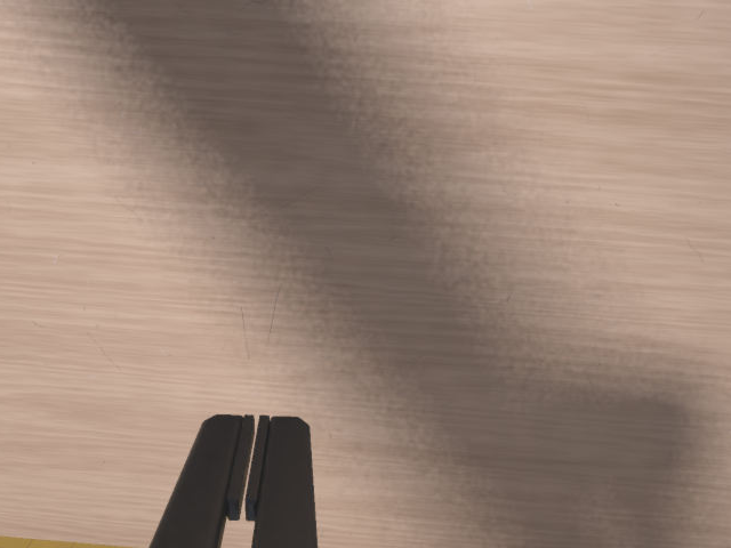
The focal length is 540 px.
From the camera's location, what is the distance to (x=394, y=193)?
0.179m

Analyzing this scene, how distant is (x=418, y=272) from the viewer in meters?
0.192

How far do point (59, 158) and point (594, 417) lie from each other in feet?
0.727

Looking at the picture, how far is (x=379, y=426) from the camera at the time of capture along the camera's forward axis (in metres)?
0.224

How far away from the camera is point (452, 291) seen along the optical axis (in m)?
0.196

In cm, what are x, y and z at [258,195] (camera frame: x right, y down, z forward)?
(-3.6, -2.6, 17.8)

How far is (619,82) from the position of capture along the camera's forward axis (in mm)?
165

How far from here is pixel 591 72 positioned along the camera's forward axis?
16.3cm

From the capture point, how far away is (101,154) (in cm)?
17.0

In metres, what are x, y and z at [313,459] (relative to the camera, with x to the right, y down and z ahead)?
(-0.023, 0.081, 0.233)

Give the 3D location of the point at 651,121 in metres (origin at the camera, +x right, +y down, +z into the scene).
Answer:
(0.086, -0.046, 0.170)

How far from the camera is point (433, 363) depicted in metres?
0.210

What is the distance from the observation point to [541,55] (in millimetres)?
161

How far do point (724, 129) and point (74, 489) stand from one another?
0.957ft

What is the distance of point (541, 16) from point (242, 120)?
0.092m

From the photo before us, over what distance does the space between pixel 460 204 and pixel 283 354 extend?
8.8cm

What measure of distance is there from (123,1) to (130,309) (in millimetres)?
105
